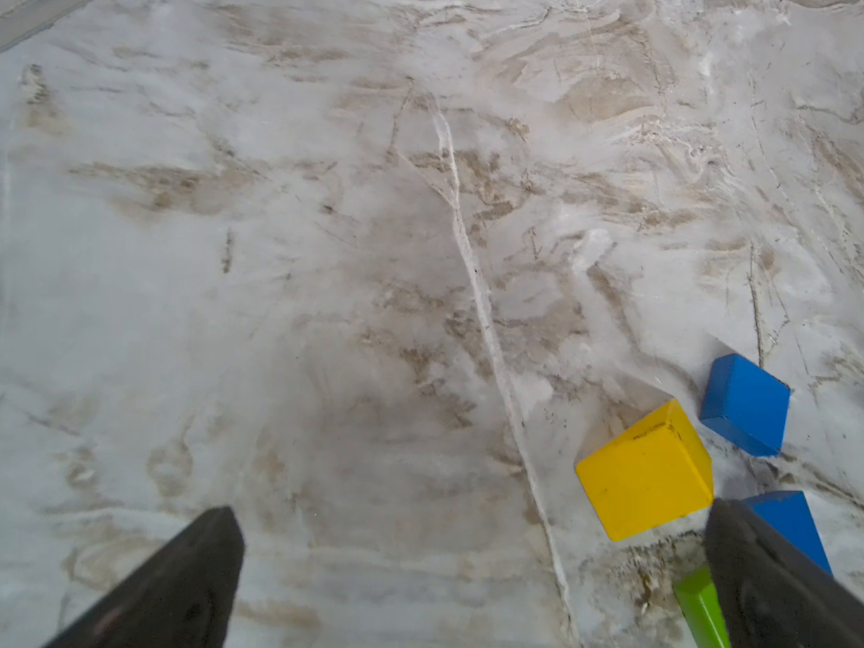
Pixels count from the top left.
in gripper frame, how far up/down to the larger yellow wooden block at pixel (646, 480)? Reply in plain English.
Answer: The up/down offset of the larger yellow wooden block at pixel (646, 480) from the tool axis, in the end effector's frame, is 2.3 inches down.
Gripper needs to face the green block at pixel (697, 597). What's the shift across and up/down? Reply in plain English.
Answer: The end effector points straight at the green block at pixel (697, 597) after shifting 3.2 inches right and 3.5 inches down.
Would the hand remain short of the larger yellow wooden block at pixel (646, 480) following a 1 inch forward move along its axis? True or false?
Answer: true
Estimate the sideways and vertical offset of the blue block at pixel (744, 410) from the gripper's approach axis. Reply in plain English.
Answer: In gripper coordinates, pointing the fingers straight at the blue block at pixel (744, 410) calls for a shift of 4.6 inches right and 2.1 inches down.
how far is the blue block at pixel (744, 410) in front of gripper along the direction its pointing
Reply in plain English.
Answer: Counting only the direction the gripper points, the blue block at pixel (744, 410) is ahead of the jaw tips by 3.6 inches.
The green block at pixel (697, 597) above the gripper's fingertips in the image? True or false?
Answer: False.
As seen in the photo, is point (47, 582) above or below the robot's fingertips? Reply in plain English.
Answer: Point (47, 582) appears below the robot's fingertips in the photo.
